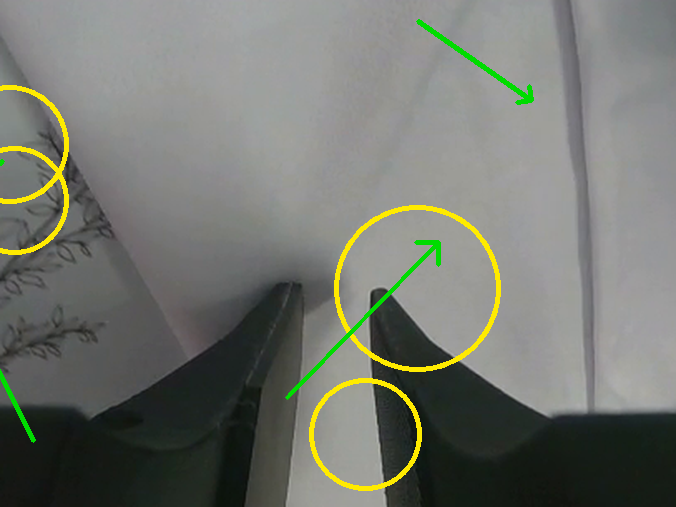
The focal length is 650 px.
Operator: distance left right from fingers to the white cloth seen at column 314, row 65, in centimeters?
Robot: 0.3 centimeters to the left.
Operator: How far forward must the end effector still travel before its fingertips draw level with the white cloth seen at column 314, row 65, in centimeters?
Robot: 2.7 centimeters.
